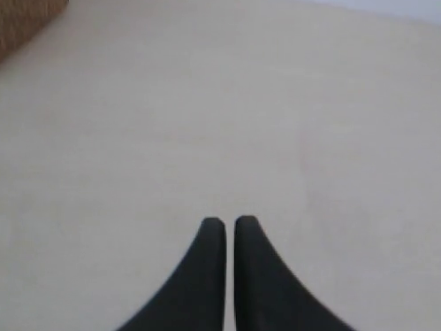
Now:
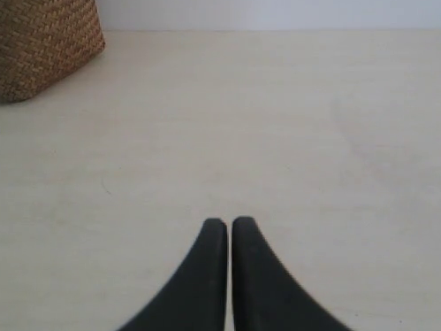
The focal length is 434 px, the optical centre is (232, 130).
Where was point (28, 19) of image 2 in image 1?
out of view
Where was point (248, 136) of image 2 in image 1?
[211, 166]
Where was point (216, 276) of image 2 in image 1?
on the gripper
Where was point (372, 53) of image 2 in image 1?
[358, 55]
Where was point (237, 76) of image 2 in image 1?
[211, 71]
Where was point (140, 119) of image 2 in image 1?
[102, 127]
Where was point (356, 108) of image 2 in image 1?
[325, 138]
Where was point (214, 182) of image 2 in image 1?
[170, 228]
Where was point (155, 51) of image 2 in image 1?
[125, 15]
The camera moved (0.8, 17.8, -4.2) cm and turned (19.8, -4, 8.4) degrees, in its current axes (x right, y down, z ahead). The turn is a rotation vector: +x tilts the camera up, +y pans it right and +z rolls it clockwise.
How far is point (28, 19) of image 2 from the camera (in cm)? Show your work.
Match in image 1: out of view, so can't triangulate
Estimated depth: about 45.0 cm
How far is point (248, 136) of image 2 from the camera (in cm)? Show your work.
Match in image 1: (211, 166)
Lens distortion: small
Corrected for the turn = (211, 166) rotated by (-19.8, 4, -8.4) degrees = (259, 328)
Shift in y = 328 - 136 = 192 px
Pixels from centre = 328 - 130 = 198 px
Depth = (focal length * move down - pixels from centre * move ahead) / shift = (434 * 17.8 - 198 * (-4.2)) / 192 = (7725.2 - (-831.6)) / 192 = 8556.8 / 192 = 44.6 cm
